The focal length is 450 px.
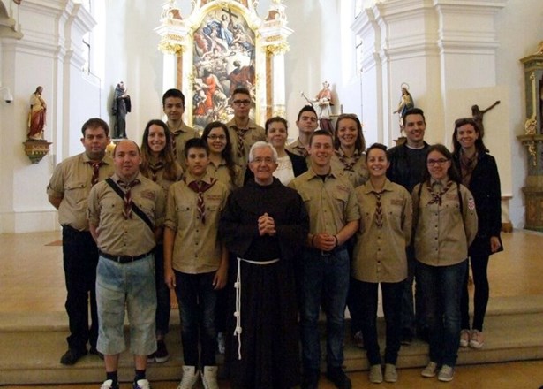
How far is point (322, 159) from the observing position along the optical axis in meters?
3.15

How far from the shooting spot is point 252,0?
15.9 m

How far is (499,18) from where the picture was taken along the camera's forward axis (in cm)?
1077

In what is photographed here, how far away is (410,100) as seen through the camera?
34.9 feet

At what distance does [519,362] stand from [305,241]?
2.30 m

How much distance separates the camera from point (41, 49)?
1034 cm

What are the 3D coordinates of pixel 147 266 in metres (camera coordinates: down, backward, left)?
(0.48, -3.03, 0.84)

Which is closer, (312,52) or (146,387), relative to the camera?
(146,387)

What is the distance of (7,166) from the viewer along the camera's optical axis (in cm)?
985

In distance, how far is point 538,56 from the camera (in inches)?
410

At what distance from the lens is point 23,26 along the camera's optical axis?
33.2 feet

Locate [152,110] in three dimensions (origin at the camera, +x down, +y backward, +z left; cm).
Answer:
(-299, -1598, 423)

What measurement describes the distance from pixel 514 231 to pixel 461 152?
7465 millimetres

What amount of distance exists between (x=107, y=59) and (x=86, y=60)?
129 cm

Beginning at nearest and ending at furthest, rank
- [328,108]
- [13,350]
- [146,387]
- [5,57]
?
[146,387] < [13,350] < [5,57] < [328,108]

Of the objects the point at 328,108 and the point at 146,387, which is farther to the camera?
the point at 328,108

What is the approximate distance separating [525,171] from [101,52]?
12420mm

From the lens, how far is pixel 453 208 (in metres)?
3.31

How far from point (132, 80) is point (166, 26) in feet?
7.46

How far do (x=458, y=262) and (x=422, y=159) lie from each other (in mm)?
926

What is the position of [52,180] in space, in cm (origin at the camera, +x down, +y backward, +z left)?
(-10, -339, 165)

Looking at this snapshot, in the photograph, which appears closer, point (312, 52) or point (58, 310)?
point (58, 310)

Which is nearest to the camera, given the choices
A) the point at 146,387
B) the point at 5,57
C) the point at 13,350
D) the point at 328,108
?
the point at 146,387
